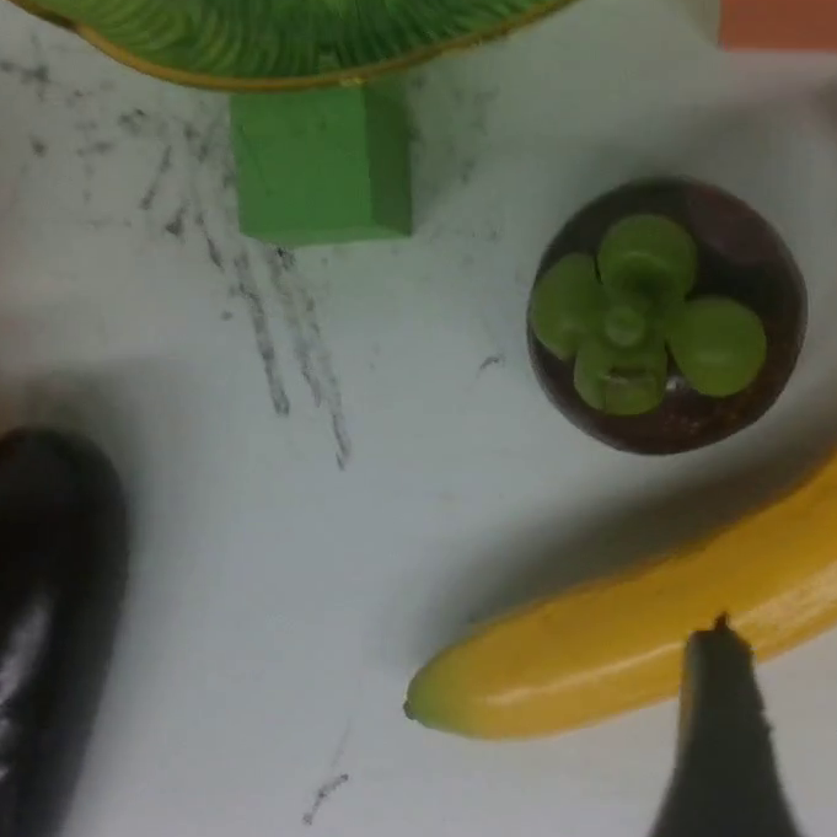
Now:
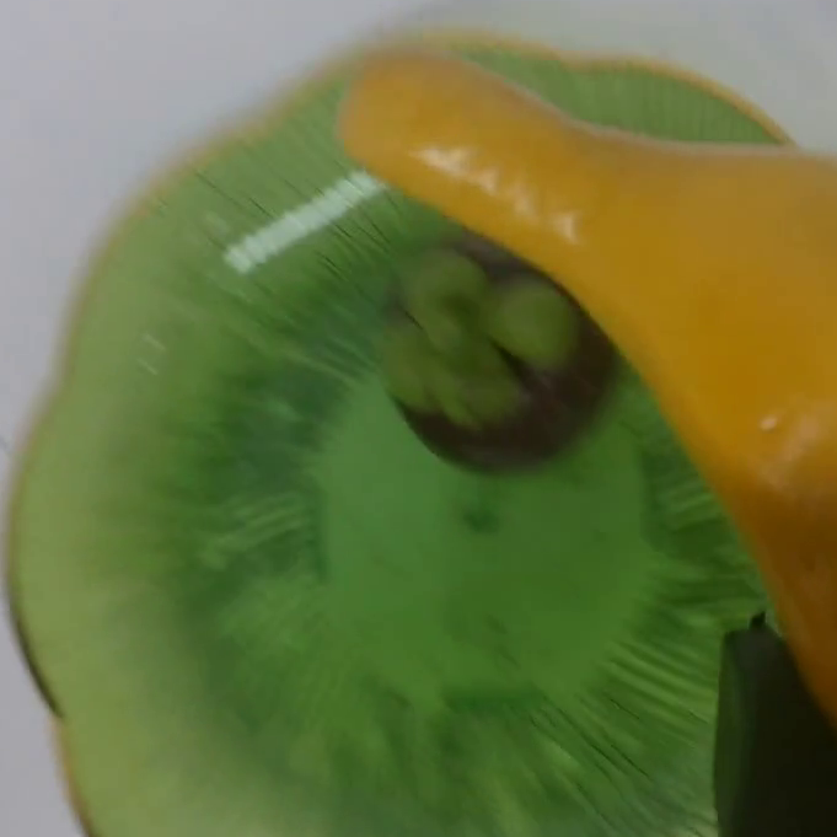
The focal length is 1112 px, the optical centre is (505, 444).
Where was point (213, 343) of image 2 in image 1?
out of view
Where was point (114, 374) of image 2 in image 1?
out of view
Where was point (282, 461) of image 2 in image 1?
out of view
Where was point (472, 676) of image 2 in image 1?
out of view
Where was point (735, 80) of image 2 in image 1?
out of view
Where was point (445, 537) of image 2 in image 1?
out of view
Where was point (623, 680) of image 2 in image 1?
out of view
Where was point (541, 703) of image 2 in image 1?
out of view
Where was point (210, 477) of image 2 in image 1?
out of view
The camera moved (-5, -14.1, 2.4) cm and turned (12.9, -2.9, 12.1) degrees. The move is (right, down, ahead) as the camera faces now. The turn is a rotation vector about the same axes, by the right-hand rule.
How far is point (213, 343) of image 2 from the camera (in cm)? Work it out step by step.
Same point in image 1: out of view, so can't triangulate
Depth by eye ≈ 33.6 cm
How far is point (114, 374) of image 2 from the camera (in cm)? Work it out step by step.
Same point in image 1: out of view, so can't triangulate
Depth by eye ≈ 32.9 cm
